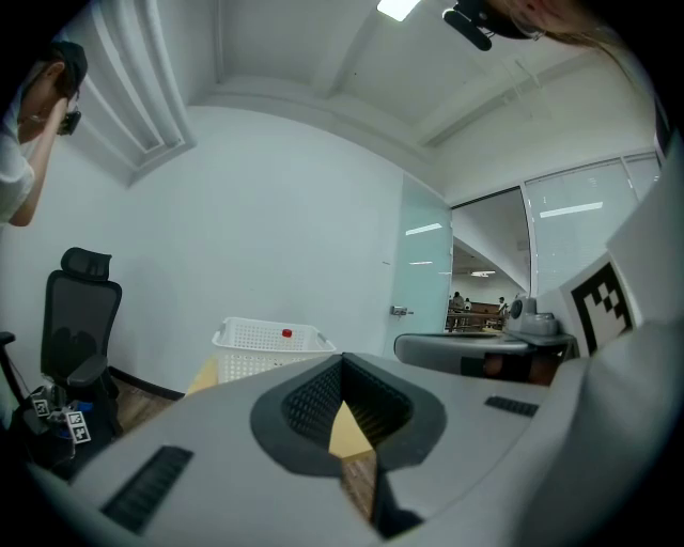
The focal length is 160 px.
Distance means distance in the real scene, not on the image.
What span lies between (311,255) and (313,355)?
826 millimetres

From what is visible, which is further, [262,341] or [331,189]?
[331,189]

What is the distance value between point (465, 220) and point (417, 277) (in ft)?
5.641

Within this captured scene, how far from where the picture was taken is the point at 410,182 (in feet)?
4.868

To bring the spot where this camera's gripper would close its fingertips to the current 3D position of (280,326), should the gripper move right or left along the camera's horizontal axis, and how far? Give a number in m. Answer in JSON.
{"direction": "left", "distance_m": 0.256}

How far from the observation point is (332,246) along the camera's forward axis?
47.84 inches

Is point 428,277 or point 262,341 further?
point 428,277

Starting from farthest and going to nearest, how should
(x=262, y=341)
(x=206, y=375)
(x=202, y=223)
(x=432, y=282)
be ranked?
(x=432, y=282) → (x=202, y=223) → (x=262, y=341) → (x=206, y=375)

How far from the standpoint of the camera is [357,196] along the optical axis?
4.239ft

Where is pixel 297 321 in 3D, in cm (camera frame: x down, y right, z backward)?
(33.7, -31.8, -111.5)

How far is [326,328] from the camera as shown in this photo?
120.6 cm

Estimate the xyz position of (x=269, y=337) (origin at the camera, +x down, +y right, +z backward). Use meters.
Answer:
(0.252, -0.288, -0.591)

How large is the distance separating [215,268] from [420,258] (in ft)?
5.709

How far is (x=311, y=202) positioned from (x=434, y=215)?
1.356 m

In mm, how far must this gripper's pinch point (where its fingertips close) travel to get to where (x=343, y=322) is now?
1200

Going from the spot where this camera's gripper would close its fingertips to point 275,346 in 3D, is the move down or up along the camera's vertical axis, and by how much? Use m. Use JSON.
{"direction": "down", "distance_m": 0.243}

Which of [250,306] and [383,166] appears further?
[383,166]

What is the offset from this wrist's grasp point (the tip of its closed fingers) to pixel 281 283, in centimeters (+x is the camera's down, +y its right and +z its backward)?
(1.1, -42.2, -95.9)

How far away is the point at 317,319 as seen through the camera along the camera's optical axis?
3.868 ft

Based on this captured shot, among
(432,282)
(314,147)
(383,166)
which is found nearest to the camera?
(314,147)

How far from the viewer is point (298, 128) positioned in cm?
106.1

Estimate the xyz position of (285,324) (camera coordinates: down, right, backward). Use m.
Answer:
(0.205, -0.229, -0.626)

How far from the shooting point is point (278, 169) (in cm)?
102.6

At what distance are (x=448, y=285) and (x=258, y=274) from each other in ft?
6.409

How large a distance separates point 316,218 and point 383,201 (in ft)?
2.201

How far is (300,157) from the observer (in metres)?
1.087

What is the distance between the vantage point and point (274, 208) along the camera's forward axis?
1.034 m
